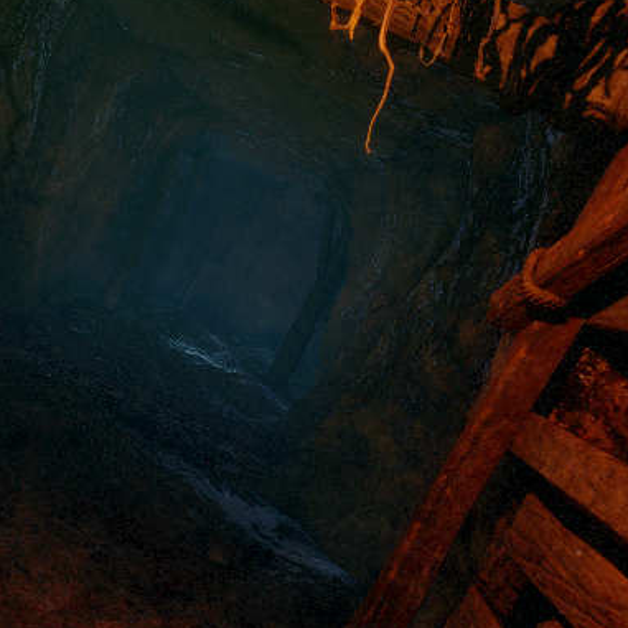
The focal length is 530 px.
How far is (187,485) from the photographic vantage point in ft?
17.0

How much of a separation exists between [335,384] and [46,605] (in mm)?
5164

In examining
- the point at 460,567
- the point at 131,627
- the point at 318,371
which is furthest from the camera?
the point at 318,371

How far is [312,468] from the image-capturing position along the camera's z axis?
19.6 feet

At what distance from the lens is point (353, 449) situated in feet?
19.0

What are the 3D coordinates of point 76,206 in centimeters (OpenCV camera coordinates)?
(-432, -192, 927)

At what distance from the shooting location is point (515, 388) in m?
2.62

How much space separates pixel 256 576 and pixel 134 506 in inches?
48.6

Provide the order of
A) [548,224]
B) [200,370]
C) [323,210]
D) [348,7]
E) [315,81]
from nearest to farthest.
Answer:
[348,7]
[548,224]
[315,81]
[200,370]
[323,210]

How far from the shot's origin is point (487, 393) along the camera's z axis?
2.72 m

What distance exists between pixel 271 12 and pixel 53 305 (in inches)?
257

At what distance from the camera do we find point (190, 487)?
519 centimetres

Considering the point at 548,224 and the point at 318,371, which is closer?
the point at 548,224

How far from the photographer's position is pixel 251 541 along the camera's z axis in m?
4.90

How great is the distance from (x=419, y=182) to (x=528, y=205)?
10.8 feet

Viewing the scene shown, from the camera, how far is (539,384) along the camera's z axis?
263 cm

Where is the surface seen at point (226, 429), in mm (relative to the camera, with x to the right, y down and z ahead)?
(-1280, 1682, 7399)

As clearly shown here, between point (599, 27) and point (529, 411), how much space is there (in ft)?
5.51

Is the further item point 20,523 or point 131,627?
point 20,523

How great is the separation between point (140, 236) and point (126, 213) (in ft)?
5.07

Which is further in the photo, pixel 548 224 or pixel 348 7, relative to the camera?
pixel 548 224

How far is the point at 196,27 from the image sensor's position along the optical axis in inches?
243

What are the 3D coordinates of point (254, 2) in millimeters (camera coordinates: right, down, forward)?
(-565, -2759, 4947)
